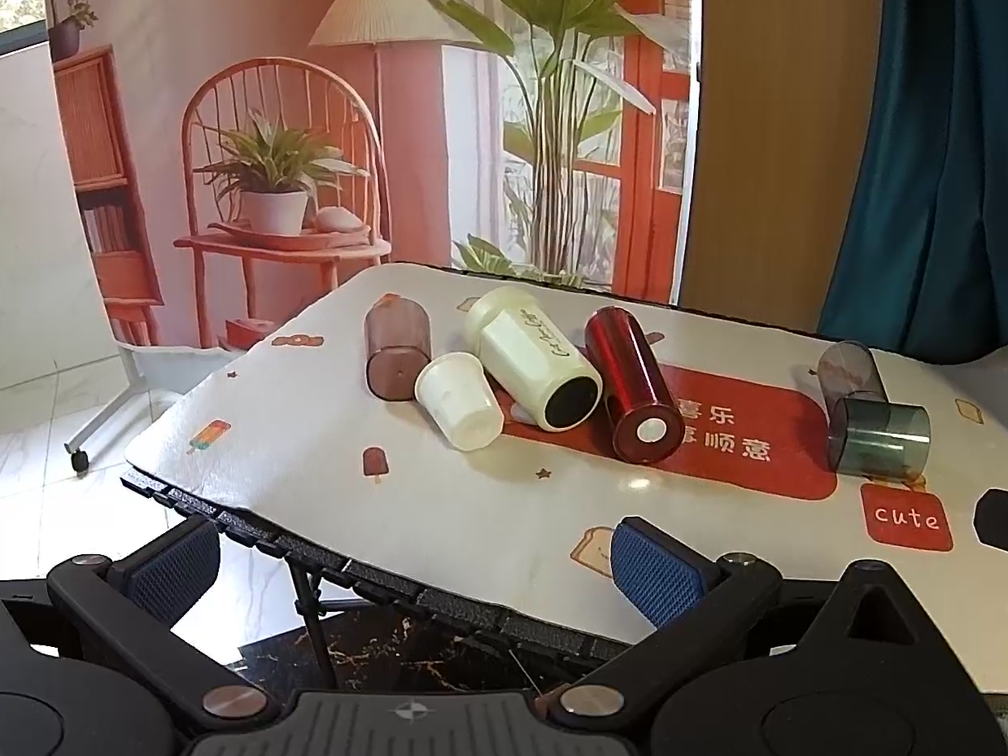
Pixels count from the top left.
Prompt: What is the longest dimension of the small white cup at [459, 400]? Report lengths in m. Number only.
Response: 0.087

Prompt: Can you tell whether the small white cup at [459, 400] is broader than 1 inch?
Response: Yes

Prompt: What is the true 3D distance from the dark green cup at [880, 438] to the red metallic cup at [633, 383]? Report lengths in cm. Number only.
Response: 23.9

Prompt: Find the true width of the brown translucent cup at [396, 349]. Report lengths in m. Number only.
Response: 0.059

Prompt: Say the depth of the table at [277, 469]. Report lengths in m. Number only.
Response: 0.505

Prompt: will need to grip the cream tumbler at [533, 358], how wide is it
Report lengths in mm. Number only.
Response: 72

